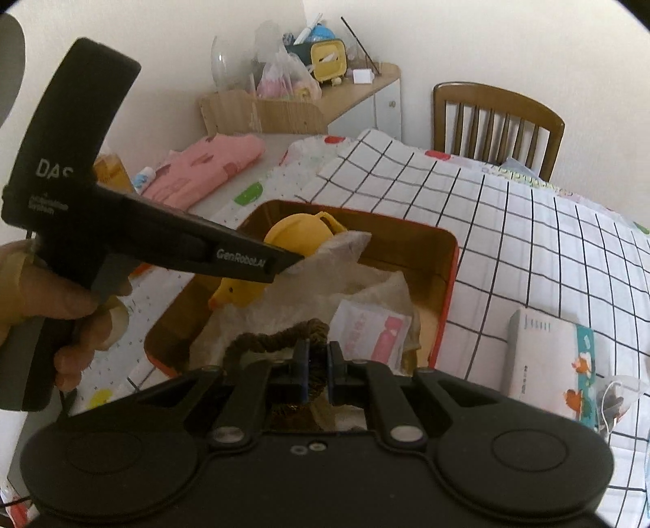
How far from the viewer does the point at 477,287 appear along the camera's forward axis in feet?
0.851

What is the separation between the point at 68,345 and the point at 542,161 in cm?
110.7

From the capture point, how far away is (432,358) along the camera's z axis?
0.517ft

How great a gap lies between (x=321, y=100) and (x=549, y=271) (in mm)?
636

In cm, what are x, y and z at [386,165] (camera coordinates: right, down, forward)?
(10.0, -16.5, 41.7)

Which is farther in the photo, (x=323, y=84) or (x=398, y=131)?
(x=398, y=131)

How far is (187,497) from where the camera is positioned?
1.46 inches

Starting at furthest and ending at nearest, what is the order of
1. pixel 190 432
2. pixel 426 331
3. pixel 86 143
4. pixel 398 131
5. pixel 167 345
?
pixel 398 131
pixel 426 331
pixel 167 345
pixel 86 143
pixel 190 432

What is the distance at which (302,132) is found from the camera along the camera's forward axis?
0.566 metres

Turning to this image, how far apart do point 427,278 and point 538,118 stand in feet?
2.723

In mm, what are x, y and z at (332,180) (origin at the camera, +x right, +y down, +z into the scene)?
(19, -132, 395)

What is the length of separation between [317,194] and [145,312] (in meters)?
0.254

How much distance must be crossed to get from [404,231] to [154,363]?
21.8cm

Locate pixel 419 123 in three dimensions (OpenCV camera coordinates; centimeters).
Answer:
(38.0, -58.4, 100.0)

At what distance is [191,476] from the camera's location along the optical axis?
4.2cm

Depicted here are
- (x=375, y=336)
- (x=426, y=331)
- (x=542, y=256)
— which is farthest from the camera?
(x=542, y=256)

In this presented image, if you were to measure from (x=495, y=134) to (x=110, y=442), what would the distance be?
3.759ft

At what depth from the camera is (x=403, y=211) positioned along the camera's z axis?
346 millimetres

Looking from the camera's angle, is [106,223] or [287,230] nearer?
[106,223]

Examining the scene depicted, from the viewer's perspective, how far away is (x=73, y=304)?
93 mm

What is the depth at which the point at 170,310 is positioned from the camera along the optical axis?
0.211m

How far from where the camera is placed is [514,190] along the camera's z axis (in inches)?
13.93
